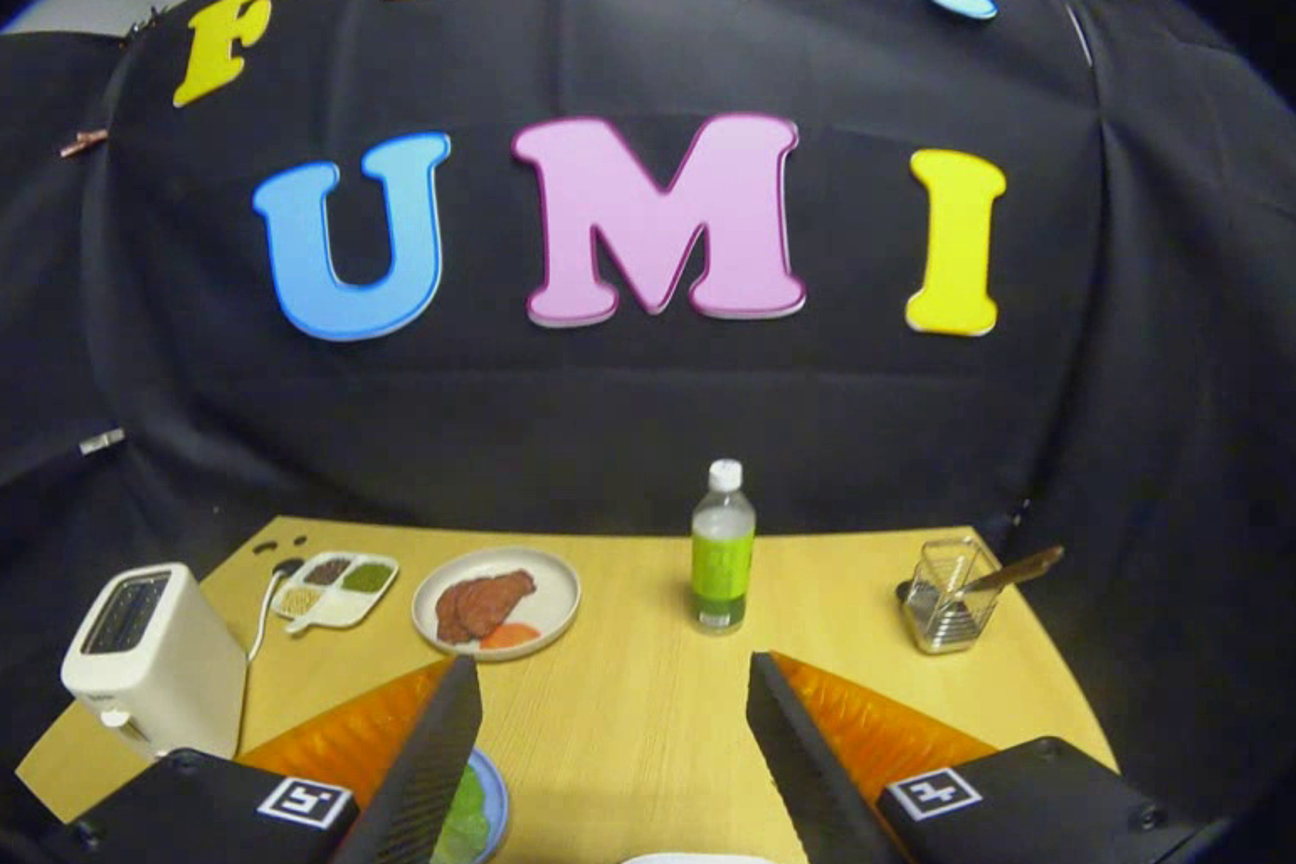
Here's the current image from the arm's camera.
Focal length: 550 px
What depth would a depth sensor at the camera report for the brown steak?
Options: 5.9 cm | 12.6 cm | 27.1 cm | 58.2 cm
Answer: 58.2 cm
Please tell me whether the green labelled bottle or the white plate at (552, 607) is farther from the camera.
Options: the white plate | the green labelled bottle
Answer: the white plate
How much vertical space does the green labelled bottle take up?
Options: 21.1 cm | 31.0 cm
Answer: 21.1 cm
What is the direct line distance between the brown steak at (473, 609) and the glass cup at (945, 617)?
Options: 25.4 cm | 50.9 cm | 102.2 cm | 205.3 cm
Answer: 50.9 cm
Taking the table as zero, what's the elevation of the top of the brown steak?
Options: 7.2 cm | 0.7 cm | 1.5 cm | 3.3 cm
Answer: 3.3 cm
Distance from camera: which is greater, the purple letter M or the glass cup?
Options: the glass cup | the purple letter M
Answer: the purple letter M
